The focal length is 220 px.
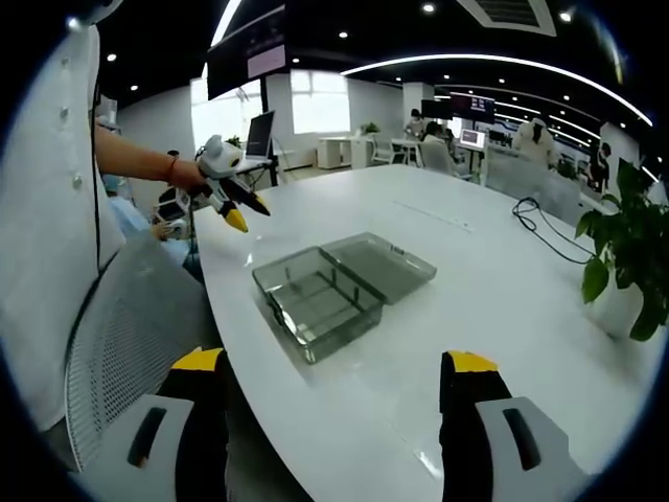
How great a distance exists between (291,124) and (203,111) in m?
2.115

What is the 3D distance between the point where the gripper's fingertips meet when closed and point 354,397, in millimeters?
110

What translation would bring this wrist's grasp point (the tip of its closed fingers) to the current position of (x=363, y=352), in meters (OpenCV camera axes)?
(0.029, 0.053, 0.117)

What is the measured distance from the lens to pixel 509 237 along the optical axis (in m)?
0.457

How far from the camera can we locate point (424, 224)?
52.7 cm

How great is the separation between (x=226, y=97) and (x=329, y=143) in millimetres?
2644

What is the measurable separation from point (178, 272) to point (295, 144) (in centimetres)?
523.0

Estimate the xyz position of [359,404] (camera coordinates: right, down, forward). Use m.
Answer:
(0.024, 0.151, 0.187)

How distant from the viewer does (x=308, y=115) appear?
179.90 inches

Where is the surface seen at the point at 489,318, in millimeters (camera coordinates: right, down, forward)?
(228, 93, 260)

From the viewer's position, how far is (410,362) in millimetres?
225

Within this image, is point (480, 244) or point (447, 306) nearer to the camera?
point (447, 306)

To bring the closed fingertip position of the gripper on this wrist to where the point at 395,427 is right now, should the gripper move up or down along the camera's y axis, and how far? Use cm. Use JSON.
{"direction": "down", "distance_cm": 10.4}

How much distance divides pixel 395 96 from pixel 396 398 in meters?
7.367

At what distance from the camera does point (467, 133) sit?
6.989 ft

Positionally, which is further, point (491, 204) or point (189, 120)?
point (189, 120)

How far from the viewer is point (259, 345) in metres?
0.254

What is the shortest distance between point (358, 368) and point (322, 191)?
0.681m

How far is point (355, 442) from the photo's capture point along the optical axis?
151 millimetres

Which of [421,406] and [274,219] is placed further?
[274,219]

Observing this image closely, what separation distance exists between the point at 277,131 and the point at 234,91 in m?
1.465

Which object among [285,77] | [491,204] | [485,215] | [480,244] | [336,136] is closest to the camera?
[480,244]

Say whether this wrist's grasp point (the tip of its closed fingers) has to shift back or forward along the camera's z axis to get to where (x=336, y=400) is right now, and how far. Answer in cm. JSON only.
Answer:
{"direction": "forward", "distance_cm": 6.8}

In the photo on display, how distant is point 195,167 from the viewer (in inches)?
13.69

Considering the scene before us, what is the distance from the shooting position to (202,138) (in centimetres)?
361.8

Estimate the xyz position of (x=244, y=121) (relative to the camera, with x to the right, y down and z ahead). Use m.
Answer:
(-2.005, -2.943, 3.912)

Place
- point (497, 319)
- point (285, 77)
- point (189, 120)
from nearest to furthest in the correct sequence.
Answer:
point (497, 319) < point (189, 120) < point (285, 77)
